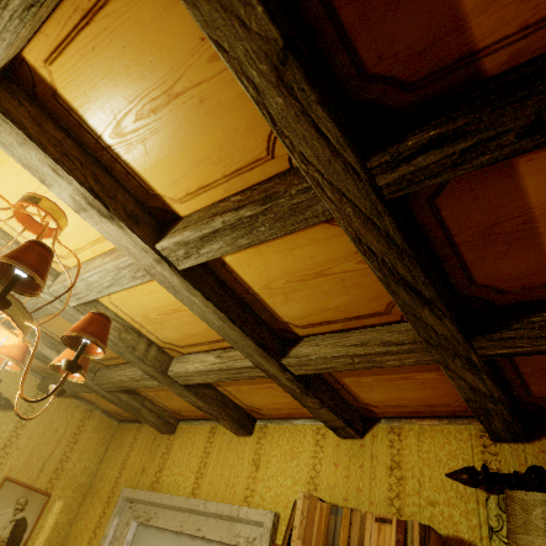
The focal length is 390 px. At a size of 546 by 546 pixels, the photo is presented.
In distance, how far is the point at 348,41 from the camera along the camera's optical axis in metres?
0.88

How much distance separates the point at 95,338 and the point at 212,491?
1992 mm

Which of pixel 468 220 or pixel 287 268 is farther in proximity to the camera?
pixel 287 268

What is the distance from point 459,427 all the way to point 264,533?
1244 millimetres

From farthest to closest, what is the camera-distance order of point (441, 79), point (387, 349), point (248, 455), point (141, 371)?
point (248, 455)
point (141, 371)
point (387, 349)
point (441, 79)

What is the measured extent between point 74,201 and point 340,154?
0.94 m

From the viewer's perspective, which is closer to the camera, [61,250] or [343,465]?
[61,250]

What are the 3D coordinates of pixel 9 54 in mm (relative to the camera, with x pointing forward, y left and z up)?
(1007, 723, 598)

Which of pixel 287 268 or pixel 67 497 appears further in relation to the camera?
pixel 67 497

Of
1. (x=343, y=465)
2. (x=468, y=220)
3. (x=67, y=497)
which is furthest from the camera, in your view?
(x=67, y=497)

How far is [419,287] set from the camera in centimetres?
130

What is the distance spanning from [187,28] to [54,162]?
615mm

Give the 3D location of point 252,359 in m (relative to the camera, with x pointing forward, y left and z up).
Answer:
(1.96, 0.11, -0.42)

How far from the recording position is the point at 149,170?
4.32 feet

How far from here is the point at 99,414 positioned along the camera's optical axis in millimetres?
3770

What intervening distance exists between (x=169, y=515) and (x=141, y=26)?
3061 millimetres

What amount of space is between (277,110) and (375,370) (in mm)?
1491

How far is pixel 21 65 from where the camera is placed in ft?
3.62

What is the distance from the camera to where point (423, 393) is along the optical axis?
6.89 ft

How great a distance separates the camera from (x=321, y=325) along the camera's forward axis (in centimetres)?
183

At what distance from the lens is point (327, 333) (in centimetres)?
186

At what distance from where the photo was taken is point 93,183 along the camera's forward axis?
129 centimetres

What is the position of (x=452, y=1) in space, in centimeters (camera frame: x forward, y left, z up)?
(79, -37, 56)
